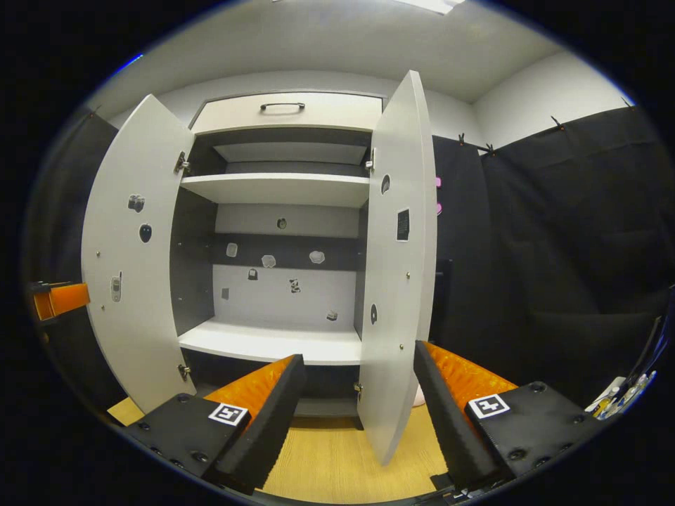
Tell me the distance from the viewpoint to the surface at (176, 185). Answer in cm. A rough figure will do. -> 42 cm.
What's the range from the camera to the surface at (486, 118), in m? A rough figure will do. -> 1.26 m.
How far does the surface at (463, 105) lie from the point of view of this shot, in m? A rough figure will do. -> 1.39 m.
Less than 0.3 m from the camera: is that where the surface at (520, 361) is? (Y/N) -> N.
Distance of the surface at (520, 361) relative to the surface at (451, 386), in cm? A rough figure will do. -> 106 cm.
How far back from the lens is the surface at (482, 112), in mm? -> 1288 mm.
